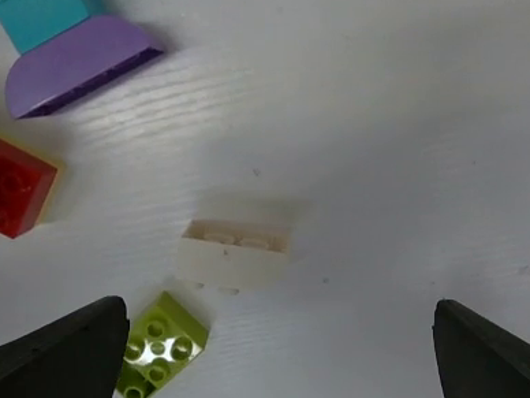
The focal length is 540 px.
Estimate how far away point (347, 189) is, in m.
0.253
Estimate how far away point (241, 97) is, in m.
0.241
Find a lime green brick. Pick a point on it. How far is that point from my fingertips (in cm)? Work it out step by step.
Where the fingertips would meet: at (277, 312), depth ~ 14.9 cm
Lime green brick: at (167, 337), depth ~ 24.9 cm
Forward = object depth - fingertip depth = 24.9 - 14.9 = 10.0 cm
Right of the fingertips ~ -5.5 cm
Down from the fingertips ~ 2.4 cm
Total distance = sqrt(forward**2 + right**2 + down**2) = sqrt(10.0**2 + (-5.5)**2 + 2.4**2) = 11.7 cm
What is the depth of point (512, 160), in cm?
25.2
